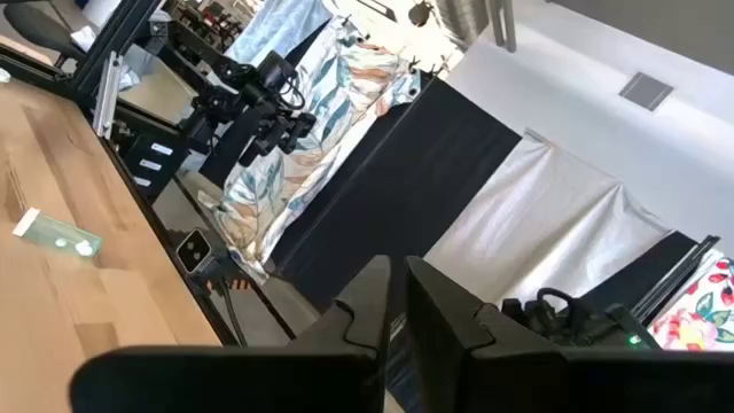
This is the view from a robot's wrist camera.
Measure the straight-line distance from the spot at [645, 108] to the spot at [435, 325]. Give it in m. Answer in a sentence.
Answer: The straight-line distance between the spot at [645, 108] and the spot at [435, 325] is 2.82 metres.
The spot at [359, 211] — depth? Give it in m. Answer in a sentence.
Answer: The camera is separated from the spot at [359, 211] by 2.35 metres.
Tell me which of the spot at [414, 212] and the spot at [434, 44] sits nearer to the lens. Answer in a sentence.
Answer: Weighing the spot at [414, 212] against the spot at [434, 44] for camera distance, the nearer is the spot at [414, 212].
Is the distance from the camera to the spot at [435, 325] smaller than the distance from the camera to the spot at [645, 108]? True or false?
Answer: true
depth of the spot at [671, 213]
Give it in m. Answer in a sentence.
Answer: Relative to the camera, the spot at [671, 213] sits at a depth of 2.05 metres.
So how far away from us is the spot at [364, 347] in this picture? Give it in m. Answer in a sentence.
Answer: The camera's distance to the spot at [364, 347] comes out to 0.06 metres.
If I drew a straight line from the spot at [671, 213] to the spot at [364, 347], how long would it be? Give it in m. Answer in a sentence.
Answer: Going straight from the spot at [671, 213] to the spot at [364, 347] covers 2.61 metres.
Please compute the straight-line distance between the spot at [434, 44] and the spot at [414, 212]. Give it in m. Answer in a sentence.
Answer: The spot at [414, 212] lies at a distance from the spot at [434, 44] of about 1.52 metres.
